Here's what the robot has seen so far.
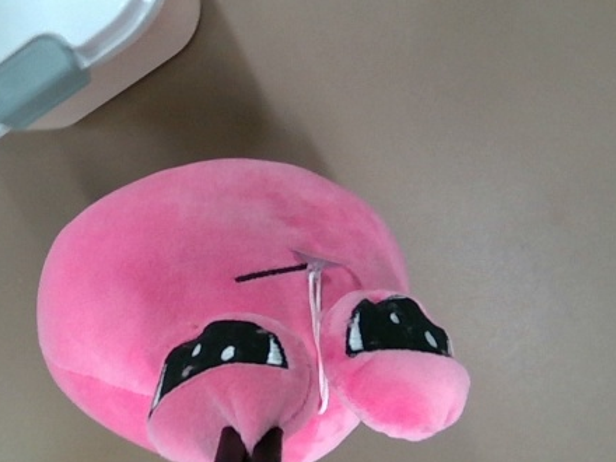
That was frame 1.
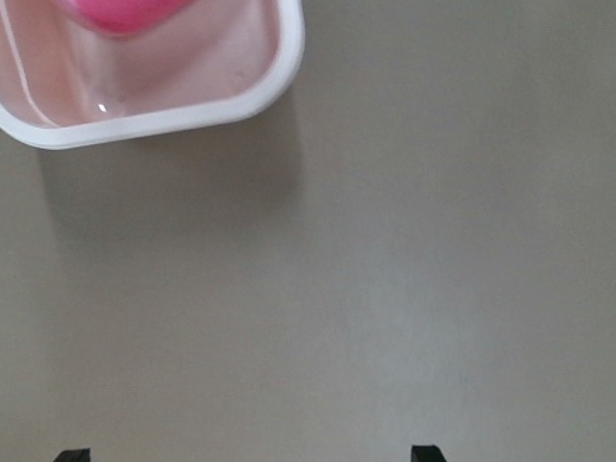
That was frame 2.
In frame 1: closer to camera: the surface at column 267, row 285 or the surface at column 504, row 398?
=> surface at column 267, row 285
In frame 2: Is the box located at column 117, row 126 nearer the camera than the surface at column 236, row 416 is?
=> yep
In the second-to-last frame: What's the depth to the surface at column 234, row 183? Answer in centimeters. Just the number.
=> 25.8
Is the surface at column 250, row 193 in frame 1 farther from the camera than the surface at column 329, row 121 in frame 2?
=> nope
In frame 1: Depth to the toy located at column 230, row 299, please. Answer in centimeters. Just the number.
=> 22.3
